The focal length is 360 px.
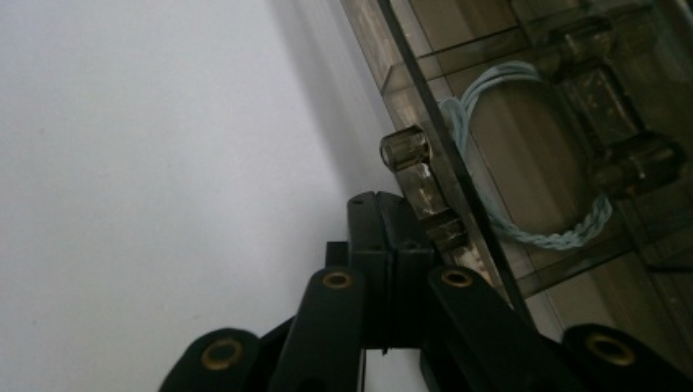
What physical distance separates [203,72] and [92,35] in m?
0.039

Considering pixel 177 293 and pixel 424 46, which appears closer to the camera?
pixel 177 293

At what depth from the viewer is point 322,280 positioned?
65 millimetres

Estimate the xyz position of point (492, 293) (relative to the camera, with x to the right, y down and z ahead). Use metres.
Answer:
(0.026, 0.017, 0.062)

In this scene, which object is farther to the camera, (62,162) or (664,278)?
(62,162)

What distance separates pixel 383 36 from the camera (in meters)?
0.127

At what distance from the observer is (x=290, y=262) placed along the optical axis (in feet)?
0.363

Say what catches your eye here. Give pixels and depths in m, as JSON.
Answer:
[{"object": "small round knob", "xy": [406, 149], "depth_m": 0.085}]

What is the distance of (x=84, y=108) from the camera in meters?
0.113

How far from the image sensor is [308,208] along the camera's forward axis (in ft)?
0.374

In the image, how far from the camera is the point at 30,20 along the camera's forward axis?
0.117 m

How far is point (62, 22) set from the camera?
0.118 m

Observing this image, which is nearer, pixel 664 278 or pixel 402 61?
pixel 664 278

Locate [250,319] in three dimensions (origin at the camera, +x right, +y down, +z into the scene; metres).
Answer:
(-0.029, 0.037, 0.107)

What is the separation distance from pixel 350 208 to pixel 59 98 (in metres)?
0.102

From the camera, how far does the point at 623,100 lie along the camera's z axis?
0.221ft

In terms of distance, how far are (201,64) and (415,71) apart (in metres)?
0.072

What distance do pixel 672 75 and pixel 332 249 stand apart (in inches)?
2.83
